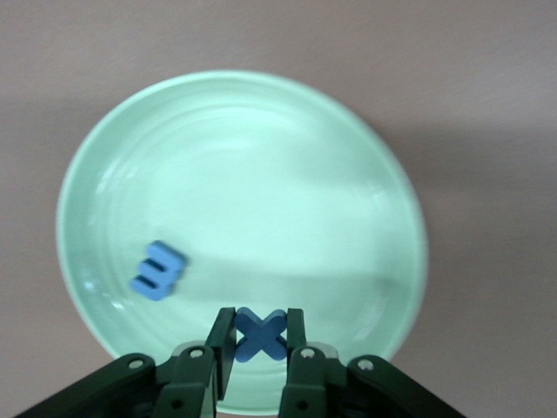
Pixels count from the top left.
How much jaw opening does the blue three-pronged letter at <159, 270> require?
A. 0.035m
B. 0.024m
B. 0.024m
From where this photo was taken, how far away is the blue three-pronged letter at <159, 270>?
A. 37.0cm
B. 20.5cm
B. 20.5cm
